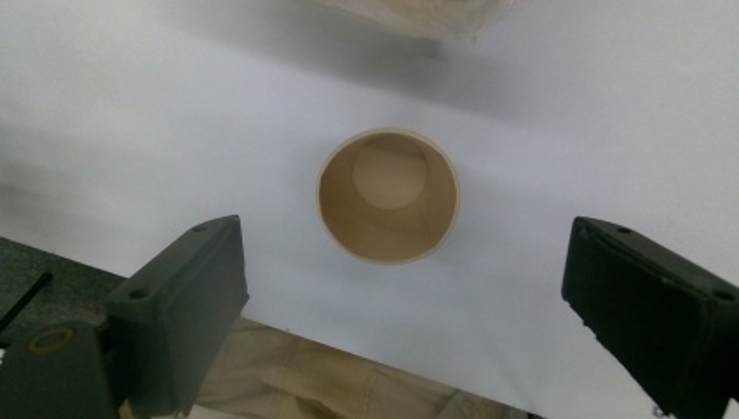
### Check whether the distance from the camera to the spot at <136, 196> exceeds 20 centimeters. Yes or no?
yes

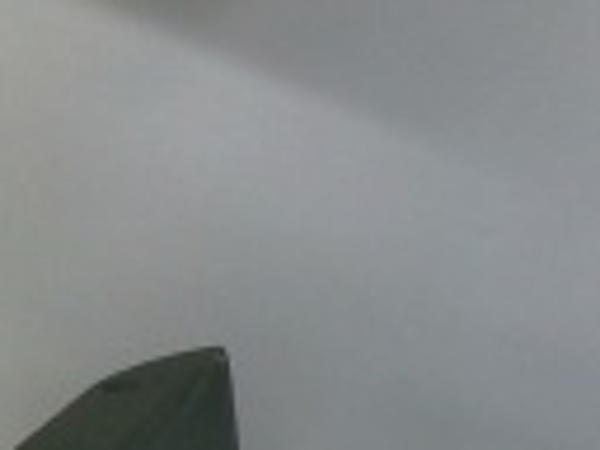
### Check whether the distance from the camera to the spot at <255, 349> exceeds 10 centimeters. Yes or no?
yes

